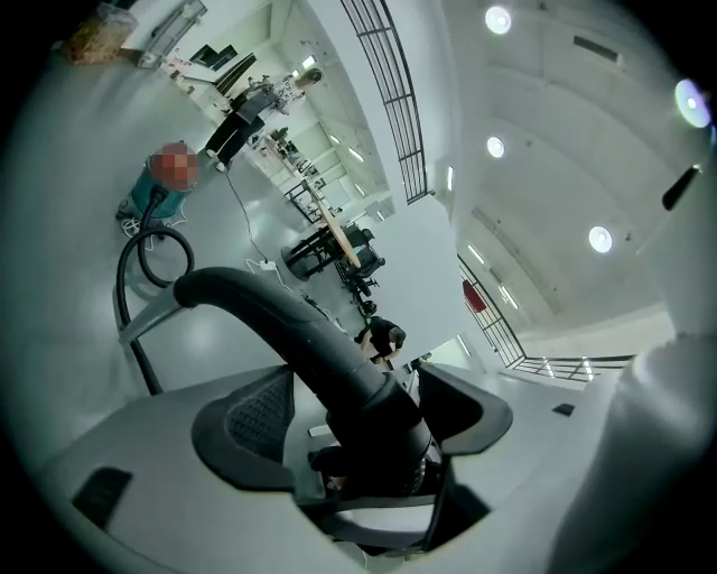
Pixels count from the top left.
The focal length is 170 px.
> how far away is the spot at pixel column 402, row 271 from the camera in this shot
Report lengths in centimeters. Leave out the unit.
449
> Report the depth value at the spot at pixel column 314, row 281. Report lengths in centimeters. Leave out the unit.
260
> which is nearer, the spot at pixel column 415, row 243 or the spot at pixel column 452, row 290
spot at pixel column 452, row 290
> What depth does the camera see the spot at pixel column 472, row 257 at? Report lengths in centimeters. Leave out the unit.
807
> How much distance separates the camera from the spot at pixel column 389, row 161? Report lengths in centimeters. Leave out the unit.
378
> Find the distance between the spot at pixel column 292, row 131 and the camera. Report lengths in centimeters. Leave out the unit.
589
> How far apart, point to point, are the spot at pixel column 415, row 243 and the spot at pixel column 292, row 131? Report lengths in centimeters. Leave out the unit.
750
